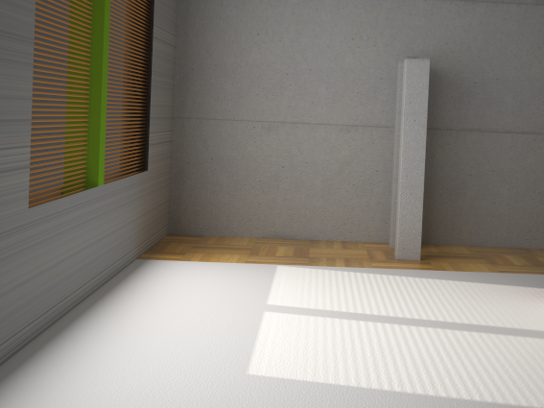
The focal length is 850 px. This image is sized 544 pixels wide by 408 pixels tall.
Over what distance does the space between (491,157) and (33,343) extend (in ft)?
16.1

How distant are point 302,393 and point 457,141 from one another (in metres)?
4.71

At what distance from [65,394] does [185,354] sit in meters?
0.72

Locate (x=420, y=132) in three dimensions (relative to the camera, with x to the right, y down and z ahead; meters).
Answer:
(1.23, -0.59, 6.92)

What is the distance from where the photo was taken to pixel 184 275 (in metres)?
6.14

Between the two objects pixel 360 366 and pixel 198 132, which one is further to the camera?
pixel 198 132

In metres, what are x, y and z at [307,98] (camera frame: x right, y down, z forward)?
(0.33, -0.99, 7.88)

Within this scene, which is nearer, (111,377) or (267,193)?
(111,377)

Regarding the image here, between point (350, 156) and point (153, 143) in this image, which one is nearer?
point (153, 143)

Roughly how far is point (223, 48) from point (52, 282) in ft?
12.5

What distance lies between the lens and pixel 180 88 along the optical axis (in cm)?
794

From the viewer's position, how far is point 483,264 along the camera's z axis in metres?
6.94

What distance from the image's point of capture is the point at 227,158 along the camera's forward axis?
314 inches

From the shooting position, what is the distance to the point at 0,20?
365 cm

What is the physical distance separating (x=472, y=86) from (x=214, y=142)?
2476mm

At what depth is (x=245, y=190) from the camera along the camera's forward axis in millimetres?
8011

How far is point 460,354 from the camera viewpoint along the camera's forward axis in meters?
4.26

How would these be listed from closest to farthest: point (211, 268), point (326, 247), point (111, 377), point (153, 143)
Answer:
point (111, 377)
point (211, 268)
point (153, 143)
point (326, 247)

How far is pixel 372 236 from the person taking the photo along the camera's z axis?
798cm

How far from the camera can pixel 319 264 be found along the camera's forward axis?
672cm

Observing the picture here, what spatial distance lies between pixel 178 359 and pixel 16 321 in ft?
2.51

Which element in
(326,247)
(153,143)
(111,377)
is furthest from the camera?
(326,247)

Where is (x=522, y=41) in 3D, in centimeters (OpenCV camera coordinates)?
(235, -152, 772)
